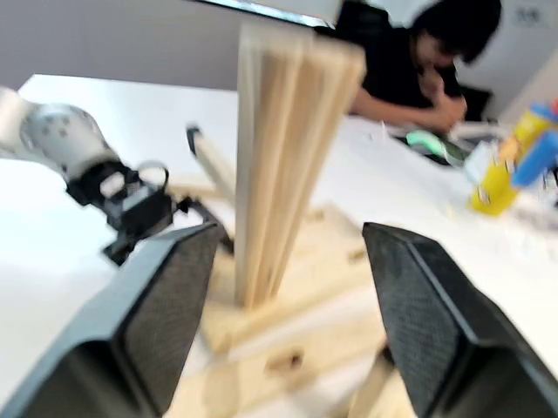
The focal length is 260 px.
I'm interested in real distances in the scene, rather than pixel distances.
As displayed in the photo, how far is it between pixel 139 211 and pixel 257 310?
136 mm

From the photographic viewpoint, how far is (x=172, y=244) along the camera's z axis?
70 millimetres

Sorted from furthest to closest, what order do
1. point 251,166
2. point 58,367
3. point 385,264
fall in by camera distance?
point 251,166
point 385,264
point 58,367

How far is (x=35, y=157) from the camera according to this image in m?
0.23

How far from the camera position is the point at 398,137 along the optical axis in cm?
83.8

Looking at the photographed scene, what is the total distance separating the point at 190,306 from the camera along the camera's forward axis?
0.08 m

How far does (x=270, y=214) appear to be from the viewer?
16.4 centimetres

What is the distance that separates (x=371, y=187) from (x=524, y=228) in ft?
0.99

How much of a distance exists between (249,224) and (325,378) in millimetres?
148

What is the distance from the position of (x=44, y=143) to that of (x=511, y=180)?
25.46 inches

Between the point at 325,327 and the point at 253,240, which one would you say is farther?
the point at 325,327

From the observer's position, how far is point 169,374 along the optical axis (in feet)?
0.22

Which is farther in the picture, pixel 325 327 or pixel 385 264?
pixel 325 327

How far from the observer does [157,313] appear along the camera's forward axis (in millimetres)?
60

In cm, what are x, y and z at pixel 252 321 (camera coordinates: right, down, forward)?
(-2.7, 8.9, 23.6)

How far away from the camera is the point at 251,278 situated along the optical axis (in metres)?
0.21

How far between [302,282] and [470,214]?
1.391 ft

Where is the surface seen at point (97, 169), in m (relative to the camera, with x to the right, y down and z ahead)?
(-0.167, -0.047, 0.238)

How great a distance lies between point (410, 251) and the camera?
7.0 centimetres

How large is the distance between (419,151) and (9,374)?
877 millimetres

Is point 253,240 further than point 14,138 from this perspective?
No

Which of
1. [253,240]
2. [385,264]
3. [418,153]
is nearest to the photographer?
[385,264]

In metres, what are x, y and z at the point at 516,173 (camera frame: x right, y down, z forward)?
(0.396, -0.082, 0.447)
